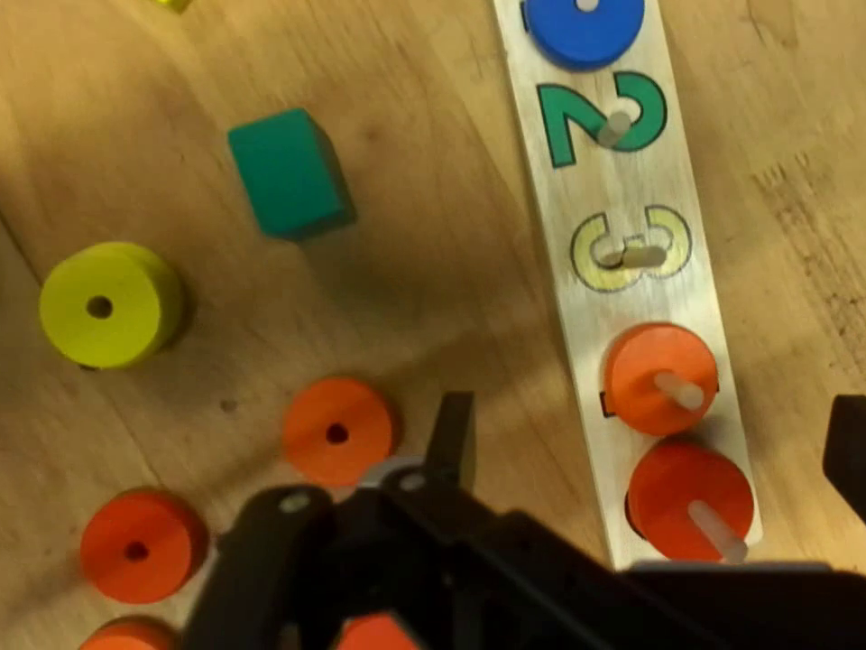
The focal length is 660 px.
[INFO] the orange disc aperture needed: 4 cm
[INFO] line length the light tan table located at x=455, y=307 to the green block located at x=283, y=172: 7 cm
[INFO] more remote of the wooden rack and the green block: The wooden rack
